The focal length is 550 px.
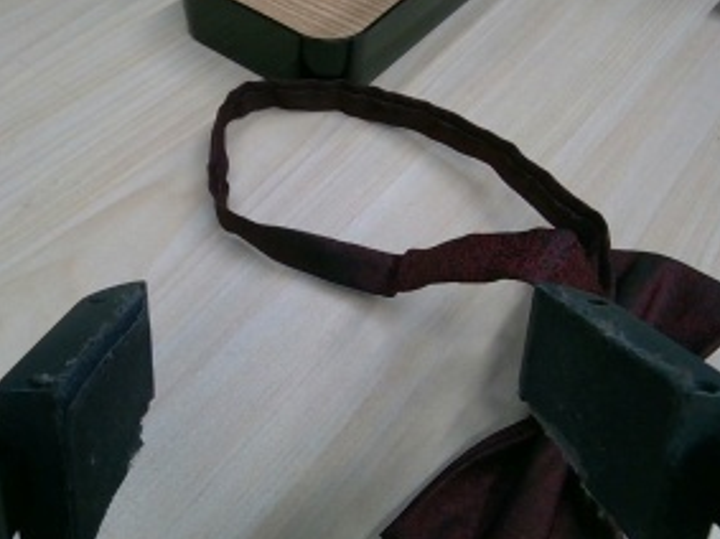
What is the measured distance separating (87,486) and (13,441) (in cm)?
1.2

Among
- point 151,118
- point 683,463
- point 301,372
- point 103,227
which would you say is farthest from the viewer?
point 151,118

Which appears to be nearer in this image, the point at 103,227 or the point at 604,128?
the point at 103,227

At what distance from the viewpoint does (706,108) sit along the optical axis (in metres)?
0.251

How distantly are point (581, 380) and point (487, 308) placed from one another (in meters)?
0.098

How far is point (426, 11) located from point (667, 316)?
16.1 cm

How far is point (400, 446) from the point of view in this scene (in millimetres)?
157

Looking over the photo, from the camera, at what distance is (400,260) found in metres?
0.171

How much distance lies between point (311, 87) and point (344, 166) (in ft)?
0.125

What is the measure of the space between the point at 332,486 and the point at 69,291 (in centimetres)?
10.5

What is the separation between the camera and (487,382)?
0.561ft

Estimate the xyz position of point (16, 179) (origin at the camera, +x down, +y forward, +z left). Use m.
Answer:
(-0.035, 0.196, 0.131)

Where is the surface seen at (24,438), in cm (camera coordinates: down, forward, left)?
(2.1, 6.2, 4.1)

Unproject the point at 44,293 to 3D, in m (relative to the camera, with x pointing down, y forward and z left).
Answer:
(0.008, 0.171, 0.105)

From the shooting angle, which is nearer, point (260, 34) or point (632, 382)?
point (632, 382)

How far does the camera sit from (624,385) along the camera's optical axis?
0.080 m

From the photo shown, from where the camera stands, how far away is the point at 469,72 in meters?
0.252

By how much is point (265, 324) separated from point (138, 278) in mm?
47

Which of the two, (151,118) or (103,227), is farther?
(151,118)

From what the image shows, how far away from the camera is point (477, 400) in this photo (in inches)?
6.59

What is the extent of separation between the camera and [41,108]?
0.218m

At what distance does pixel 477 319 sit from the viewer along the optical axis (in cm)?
18.3

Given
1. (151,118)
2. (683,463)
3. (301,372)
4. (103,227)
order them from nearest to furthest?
(683,463) → (301,372) → (103,227) → (151,118)
